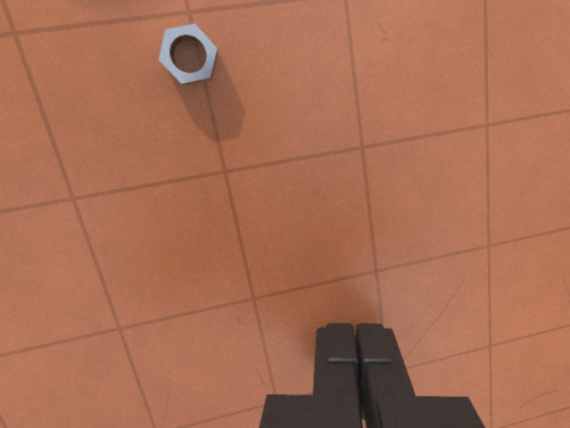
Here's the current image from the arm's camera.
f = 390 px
measured fingertip distance to the surface at <538, 360> (meters) = 0.082
left/right shift for the nut (meters) = 0.049 to the left
Own-frame vertical TCP shift toward the nut = up
